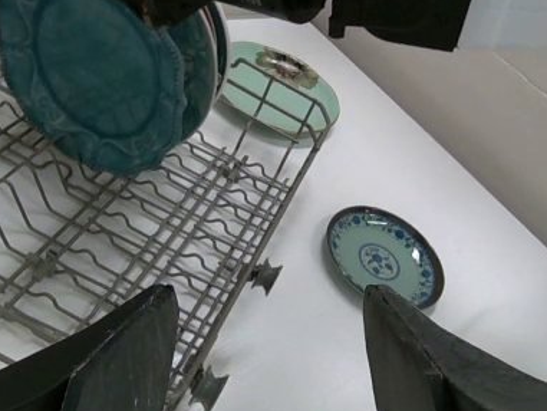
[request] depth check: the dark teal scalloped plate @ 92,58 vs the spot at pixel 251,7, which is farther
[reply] The dark teal scalloped plate @ 92,58
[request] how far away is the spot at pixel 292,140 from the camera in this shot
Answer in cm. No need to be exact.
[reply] 72 cm
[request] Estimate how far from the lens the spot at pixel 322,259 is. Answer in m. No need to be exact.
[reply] 0.62 m
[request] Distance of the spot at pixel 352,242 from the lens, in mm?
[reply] 652 mm
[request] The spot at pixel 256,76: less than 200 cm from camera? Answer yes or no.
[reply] Yes
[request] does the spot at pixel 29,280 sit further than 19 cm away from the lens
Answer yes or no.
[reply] Yes
